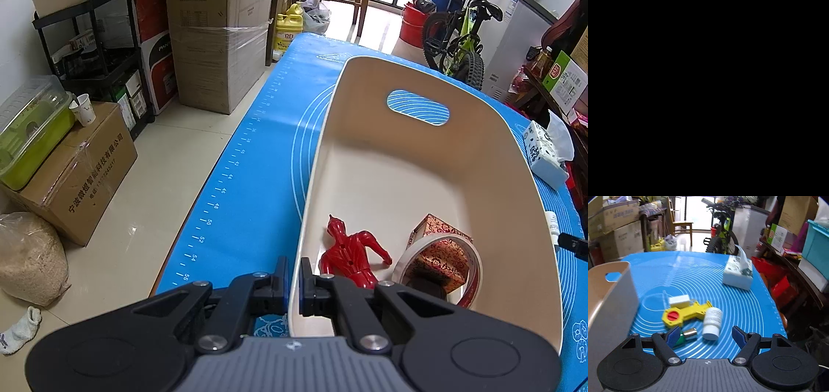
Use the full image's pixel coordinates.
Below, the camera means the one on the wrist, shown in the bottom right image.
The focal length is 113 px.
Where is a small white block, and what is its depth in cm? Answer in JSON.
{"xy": [679, 300], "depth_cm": 23.9}
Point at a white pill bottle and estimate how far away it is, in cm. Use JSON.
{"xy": [712, 323], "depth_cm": 20.9}
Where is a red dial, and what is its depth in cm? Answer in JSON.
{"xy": [673, 315], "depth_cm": 22.3}
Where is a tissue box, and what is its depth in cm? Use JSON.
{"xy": [738, 274], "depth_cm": 30.9}
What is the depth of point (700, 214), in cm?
226.8
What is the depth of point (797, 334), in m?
0.58
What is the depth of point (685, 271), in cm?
38.2
